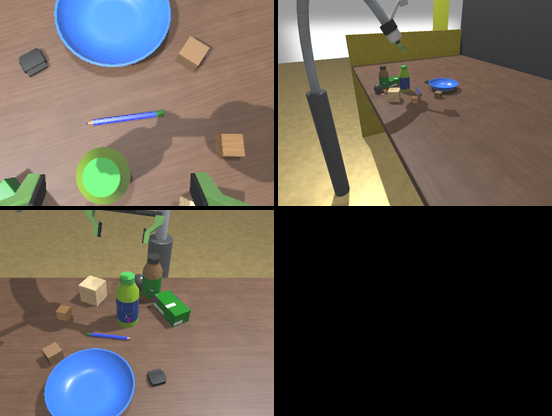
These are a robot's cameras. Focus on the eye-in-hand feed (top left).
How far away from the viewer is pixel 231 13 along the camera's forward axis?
16.45 inches

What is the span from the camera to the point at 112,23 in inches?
15.69

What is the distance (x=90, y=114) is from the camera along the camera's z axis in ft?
1.238

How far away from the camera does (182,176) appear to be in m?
0.372

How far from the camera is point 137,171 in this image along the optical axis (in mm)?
369

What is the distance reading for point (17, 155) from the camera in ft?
1.187

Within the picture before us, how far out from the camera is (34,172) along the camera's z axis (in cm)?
36.0
